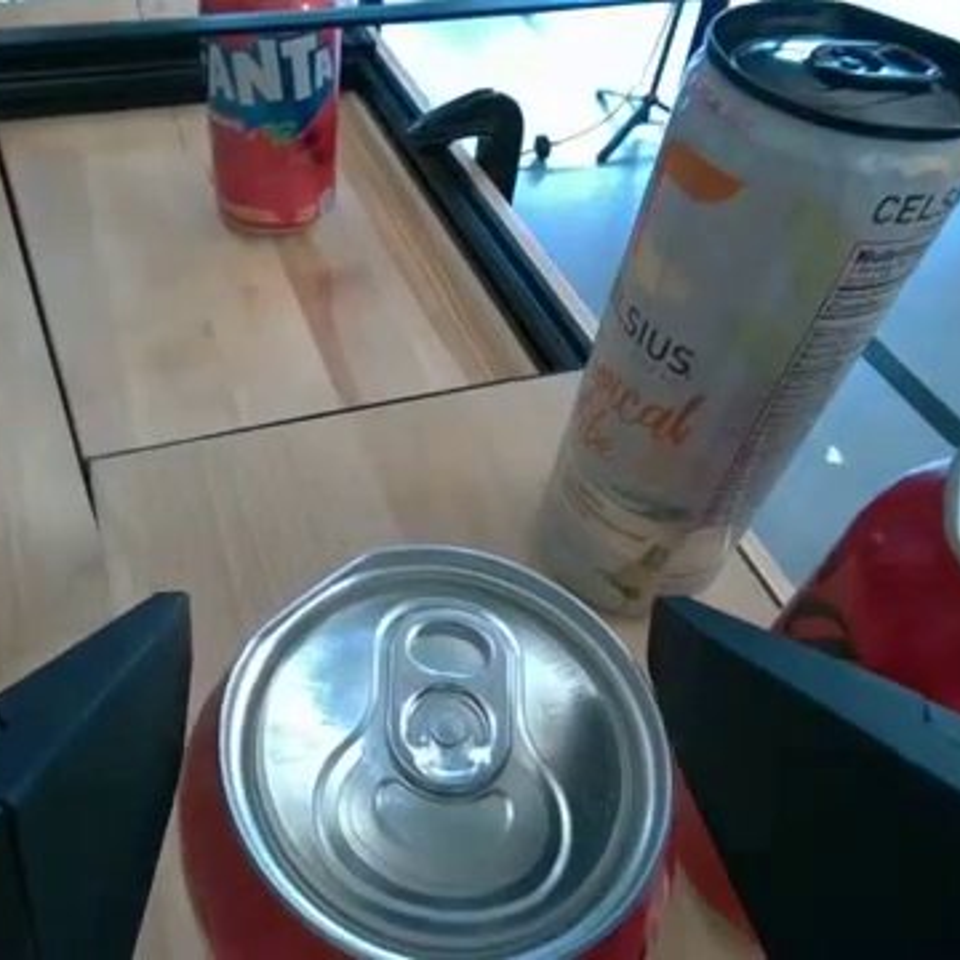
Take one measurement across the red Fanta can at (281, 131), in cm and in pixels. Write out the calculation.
True size ≈ 6.2 cm
Endpoints: (210, 135), (335, 129)
Size in pixels = √((335 - 210)² + (135 - 129)²) = 125 px
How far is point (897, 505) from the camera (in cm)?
13.8
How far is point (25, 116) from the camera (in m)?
0.530
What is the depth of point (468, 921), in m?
0.090
